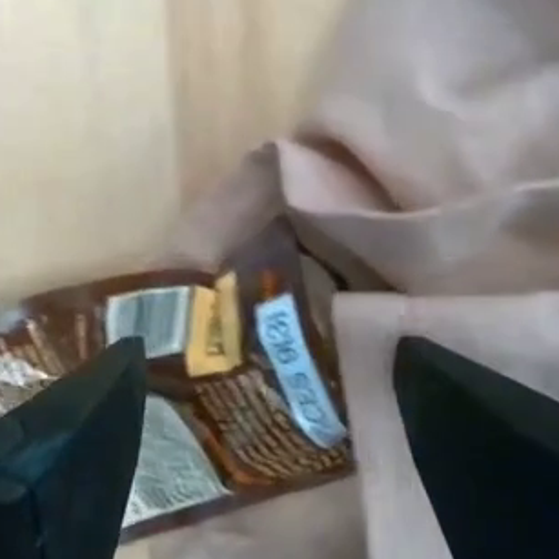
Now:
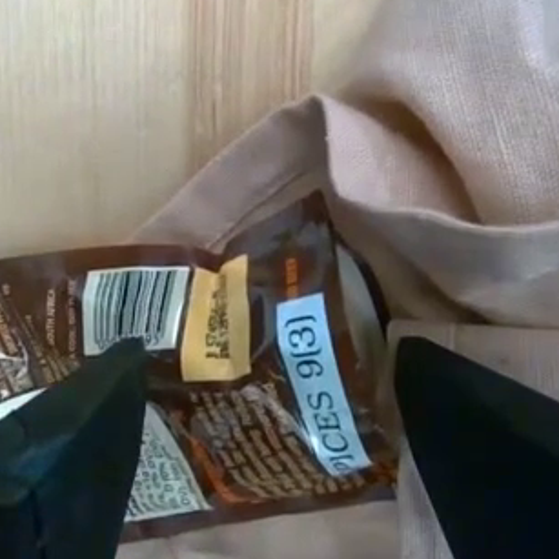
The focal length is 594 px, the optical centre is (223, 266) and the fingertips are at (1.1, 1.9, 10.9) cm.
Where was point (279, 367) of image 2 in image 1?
[263, 356]
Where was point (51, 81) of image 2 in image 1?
[70, 148]
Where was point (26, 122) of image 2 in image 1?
[52, 182]
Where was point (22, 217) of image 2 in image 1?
[54, 259]
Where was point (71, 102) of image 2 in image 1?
[87, 164]
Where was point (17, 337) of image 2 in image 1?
[56, 359]
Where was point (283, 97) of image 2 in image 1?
[250, 143]
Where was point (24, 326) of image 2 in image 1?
[61, 348]
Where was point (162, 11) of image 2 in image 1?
[152, 85]
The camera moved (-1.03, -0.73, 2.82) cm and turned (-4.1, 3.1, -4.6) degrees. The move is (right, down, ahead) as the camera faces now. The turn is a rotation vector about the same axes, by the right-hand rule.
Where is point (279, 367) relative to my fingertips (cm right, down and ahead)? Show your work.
In image 1: (263, 356)
Lens distortion: small
Without the rotation = (263, 356) rotated by (4.1, -3.1, 4.6) degrees = (225, 314)
Parallax in x = 225 − 279 = -54 px
Pixels from centre = 225 − 223 = 2 px
Depth = (focal length × move right − pixels from centre × move ahead) / parallax = (594 × (-1.03) − 2 × 2.82) / (-54) = (-611.82 − 5.64) / (-54) = -617.46 / (-54) = 11.4 cm
Right of the camera = (x − centre x) × depth / focal length = (279 − 223) × 11.4 / 594 = 1.1 cm
Down from the camera = (y − centre y) × depth / focal length = (367 − 266) × 11.4 / 594 = 1.9 cm
From the fingertips = (right, down, depth) − fingertips = (1.1, 1.9, 11.4) − (1.1, 1.9, 10.9) = (0.0, 0.0, 0.5) cm
Between the fingers? yes
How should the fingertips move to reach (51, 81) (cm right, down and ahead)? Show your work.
In image 1: (70, 148)
Lens distortion: small
Without the rotation = (70, 148) rotated by (4.1, -3.1, 4.6) degrees = (44, 87)
Parallax in x = 44 − 51 = -7 px, too small to triangulate
Depth by eye ≈ 14.2 cm
Right of the camera = (x − centre x) × depth / focal length = (51 − 223) × 14.2 / 594 = -4.1 cm
Down from the camera = (y − centre y) × depth / focal length = (81 − 266) × 14.2 / 594 = -4.4 cm
From the fingertips = (right, down, depth) − fingertips = (-4.1, -4.4, 14.2) − (1.1, 1.9, 10.9) = (-5.2, -6.3, 3.3) cm
Between the fingers? no
